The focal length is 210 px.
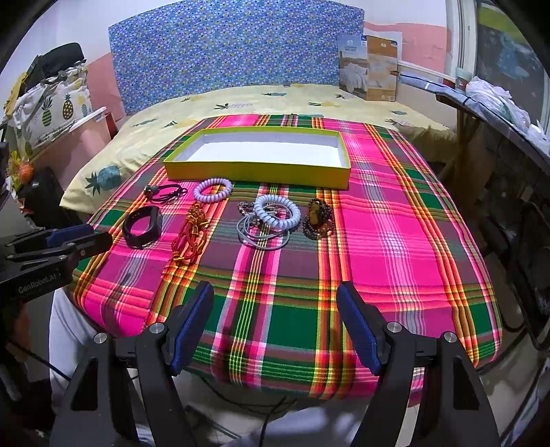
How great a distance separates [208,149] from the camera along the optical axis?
37.7 cm

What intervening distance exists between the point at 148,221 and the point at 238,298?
0.166 m

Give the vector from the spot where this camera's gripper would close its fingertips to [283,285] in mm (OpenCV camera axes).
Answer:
(7, 10, 47)

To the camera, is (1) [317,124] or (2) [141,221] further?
(1) [317,124]

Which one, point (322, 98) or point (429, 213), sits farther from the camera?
point (322, 98)

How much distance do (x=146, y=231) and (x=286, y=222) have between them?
15.6cm

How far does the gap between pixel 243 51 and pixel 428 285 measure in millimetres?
1654

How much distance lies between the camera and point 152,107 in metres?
1.116

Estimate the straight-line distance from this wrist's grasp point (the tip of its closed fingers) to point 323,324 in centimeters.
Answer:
5.6

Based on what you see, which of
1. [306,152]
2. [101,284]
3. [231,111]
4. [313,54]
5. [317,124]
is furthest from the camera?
[313,54]

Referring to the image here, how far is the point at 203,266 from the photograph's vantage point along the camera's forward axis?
0.627ft

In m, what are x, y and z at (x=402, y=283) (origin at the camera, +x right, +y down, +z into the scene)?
(0.123, 0.050, 0.171)

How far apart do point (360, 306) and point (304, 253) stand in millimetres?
114

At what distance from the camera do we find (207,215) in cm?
24.5

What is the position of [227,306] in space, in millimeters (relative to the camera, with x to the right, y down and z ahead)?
(-38, 61, 163)

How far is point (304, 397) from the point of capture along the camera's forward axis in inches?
4.84

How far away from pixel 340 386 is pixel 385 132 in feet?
1.815

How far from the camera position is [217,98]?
1.087m

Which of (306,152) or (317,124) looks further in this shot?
(317,124)

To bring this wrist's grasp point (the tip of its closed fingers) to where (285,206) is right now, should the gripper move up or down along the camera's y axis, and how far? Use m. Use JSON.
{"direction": "up", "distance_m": 0.065}

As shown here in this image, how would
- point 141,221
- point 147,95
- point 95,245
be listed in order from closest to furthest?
point 95,245
point 141,221
point 147,95

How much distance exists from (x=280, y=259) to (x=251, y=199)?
0.101 m

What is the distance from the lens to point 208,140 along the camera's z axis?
0.400 m

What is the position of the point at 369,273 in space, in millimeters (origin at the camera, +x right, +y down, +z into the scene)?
(89, 40, 181)

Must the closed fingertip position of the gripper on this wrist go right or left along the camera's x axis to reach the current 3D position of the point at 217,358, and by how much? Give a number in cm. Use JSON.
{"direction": "left", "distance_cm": 4.2}

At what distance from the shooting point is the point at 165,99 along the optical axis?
1.178 m

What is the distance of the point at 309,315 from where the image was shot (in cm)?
15.6
